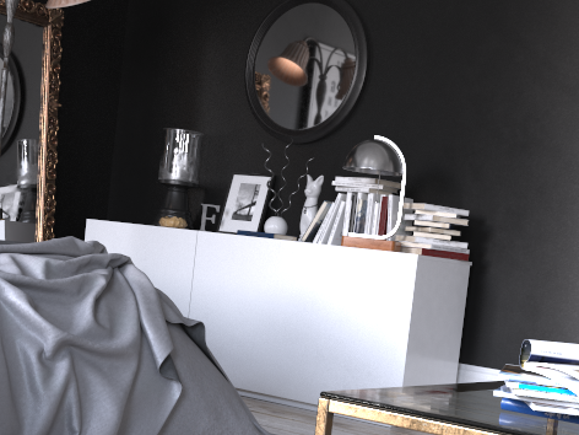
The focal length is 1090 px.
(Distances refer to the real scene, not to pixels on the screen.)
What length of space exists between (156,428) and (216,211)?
10.6 feet

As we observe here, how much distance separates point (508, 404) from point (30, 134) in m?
5.46

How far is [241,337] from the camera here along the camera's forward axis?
5993 millimetres

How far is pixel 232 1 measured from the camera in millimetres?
7143

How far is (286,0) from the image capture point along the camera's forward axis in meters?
6.80

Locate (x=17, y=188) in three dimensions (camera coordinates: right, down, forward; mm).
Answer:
(-1679, -170, 6918)

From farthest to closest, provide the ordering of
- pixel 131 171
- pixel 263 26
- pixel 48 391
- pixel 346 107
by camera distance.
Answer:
pixel 131 171, pixel 263 26, pixel 346 107, pixel 48 391

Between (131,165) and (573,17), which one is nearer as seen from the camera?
(573,17)

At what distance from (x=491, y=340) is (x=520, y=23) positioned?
1699mm

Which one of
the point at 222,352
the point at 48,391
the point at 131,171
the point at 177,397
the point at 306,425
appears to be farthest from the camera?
the point at 131,171

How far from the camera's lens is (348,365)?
5.54 metres

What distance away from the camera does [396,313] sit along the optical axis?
5.40 m

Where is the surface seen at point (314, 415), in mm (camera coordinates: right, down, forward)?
(128, 1020, 5547)

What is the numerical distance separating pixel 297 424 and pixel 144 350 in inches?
55.0

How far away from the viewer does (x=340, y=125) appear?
6518 mm

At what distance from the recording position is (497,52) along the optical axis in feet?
19.5

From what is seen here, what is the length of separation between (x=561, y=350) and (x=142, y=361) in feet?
7.38

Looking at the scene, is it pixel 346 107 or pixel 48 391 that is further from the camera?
pixel 346 107

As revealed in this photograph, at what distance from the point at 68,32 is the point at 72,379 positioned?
13.4 ft

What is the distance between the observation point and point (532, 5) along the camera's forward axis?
19.1 ft

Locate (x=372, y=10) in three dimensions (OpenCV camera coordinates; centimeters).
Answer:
(49, -120, 647)

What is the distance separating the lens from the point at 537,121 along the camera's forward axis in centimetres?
575

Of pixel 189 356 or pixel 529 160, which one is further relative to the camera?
pixel 529 160
